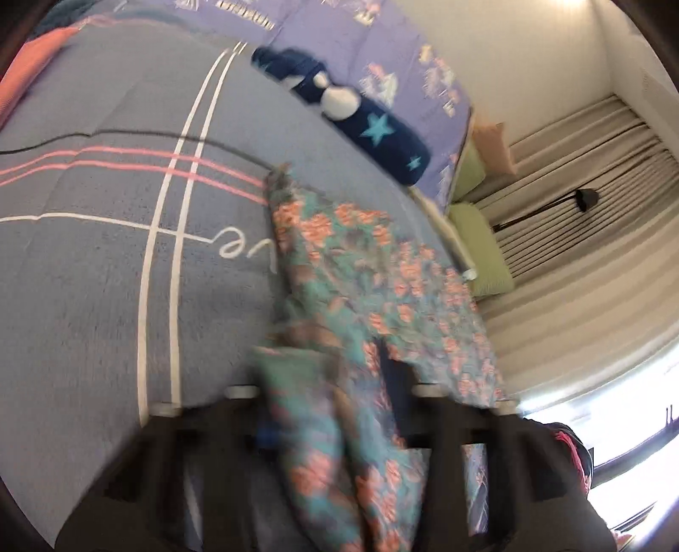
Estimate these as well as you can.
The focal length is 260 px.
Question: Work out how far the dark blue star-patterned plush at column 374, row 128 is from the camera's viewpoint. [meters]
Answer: 0.378m

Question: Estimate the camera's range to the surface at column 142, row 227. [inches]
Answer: 3.6in

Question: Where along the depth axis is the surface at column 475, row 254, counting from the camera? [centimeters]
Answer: 116.9cm

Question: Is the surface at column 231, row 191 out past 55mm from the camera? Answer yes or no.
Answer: yes

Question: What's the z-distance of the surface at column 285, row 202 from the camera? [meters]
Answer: 0.148m

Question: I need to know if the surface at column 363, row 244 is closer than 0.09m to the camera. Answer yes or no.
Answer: no

